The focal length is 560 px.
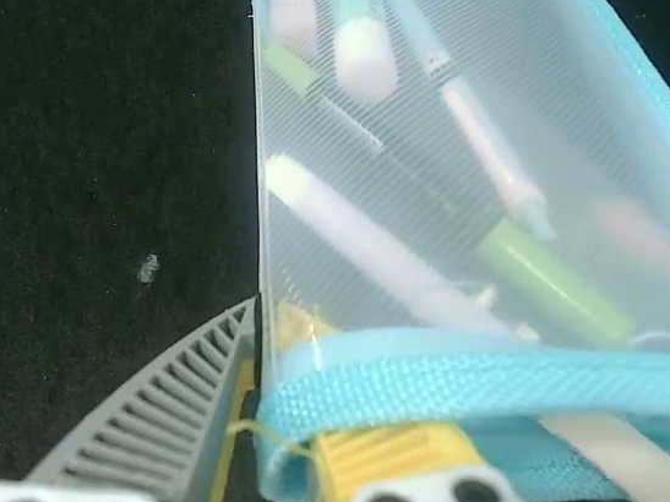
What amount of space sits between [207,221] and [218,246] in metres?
0.012

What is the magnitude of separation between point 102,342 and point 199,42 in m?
0.138

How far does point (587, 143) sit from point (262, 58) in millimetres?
128

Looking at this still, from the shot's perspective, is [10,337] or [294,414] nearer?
[294,414]

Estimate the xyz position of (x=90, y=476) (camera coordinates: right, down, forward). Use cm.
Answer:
(-3.6, 3.3, 8.1)

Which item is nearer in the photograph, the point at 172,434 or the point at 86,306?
the point at 172,434

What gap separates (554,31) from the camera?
0.226m

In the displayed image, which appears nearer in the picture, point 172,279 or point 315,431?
point 315,431

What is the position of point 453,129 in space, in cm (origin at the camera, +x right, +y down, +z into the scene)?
(4.5, -4.6, 21.0)

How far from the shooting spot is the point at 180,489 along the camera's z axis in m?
0.082

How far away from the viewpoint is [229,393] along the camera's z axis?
0.107m

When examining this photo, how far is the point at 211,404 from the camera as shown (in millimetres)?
100

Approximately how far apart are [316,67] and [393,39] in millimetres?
33

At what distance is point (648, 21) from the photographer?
24.8 centimetres

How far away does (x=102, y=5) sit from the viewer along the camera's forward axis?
0.240 meters

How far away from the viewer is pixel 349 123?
0.206 m

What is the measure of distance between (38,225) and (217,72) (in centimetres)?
10.3

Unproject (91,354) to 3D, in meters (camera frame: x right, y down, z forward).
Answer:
(-0.107, 0.045, 0.243)

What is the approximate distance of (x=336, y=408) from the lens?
95 mm

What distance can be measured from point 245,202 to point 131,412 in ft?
0.511

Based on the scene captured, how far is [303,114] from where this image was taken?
0.675 feet
